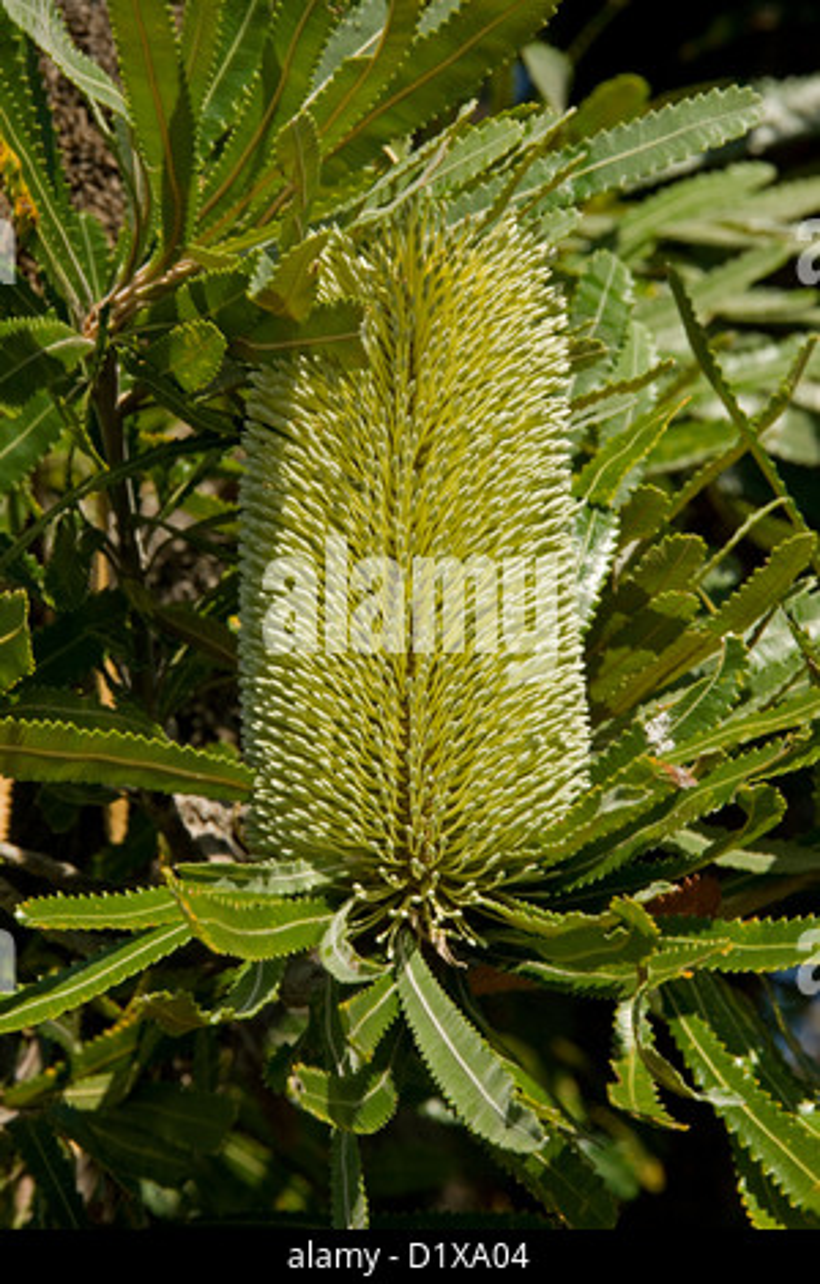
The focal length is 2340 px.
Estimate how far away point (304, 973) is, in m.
0.59
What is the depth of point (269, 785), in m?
0.57
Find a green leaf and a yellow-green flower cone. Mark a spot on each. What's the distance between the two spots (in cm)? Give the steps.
Green leaf: at (466, 1064), depth ≈ 52.5 cm
Yellow-green flower cone: at (433, 501), depth ≈ 56.2 cm
Offset across the image ≈ 12.8 cm
Depth offset = 56.2 - 52.5 = 3.7 cm
Straight-line distance = √(offset across the image² + depth offset²) = √(12.8² + 3.7²) = 13.3 cm
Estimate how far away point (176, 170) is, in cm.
55.2
